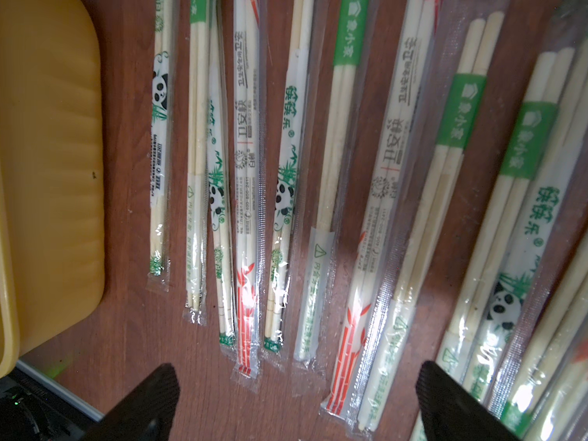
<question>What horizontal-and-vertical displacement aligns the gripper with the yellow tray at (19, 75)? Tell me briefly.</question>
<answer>14.1 centimeters to the left and 9.5 centimeters up, roughly.</answer>
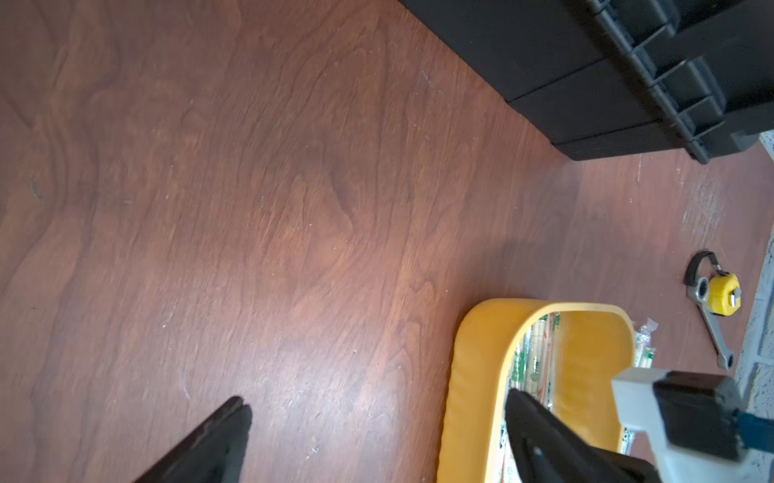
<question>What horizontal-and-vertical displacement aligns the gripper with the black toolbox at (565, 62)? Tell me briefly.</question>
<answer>12.0 centimeters to the right and 10.8 centimeters up, roughly.</answer>
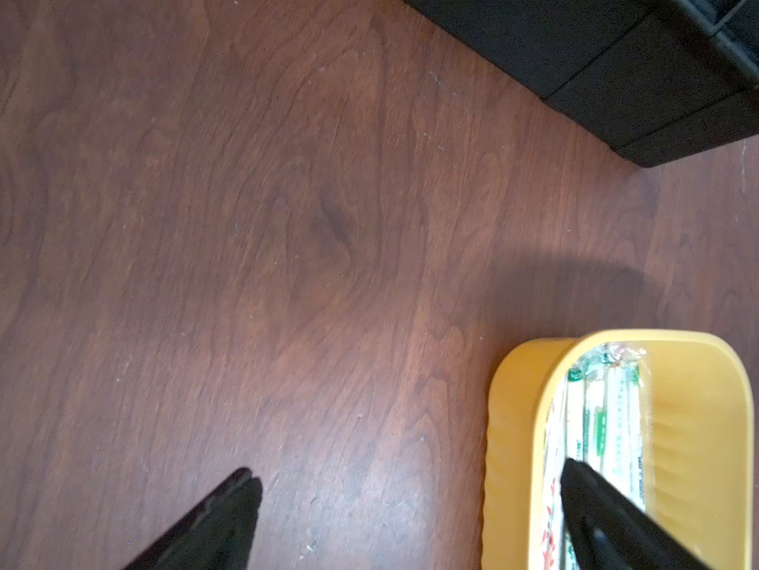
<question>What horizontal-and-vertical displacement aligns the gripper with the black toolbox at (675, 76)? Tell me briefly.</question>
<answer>14.0 centimeters to the right and 10.6 centimeters up, roughly.</answer>
